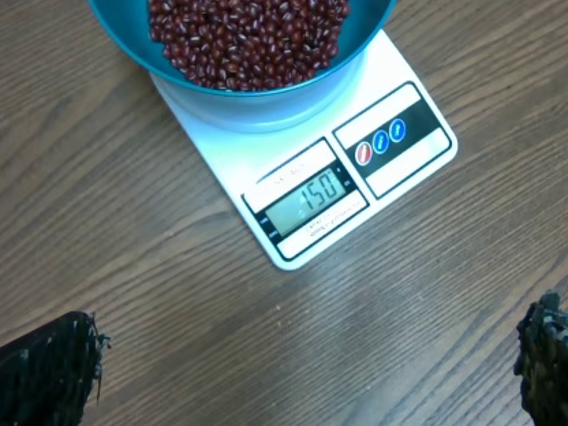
Operator: Gripper aimed at the white scale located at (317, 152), within 2.7 cm?
Robot: Nope.
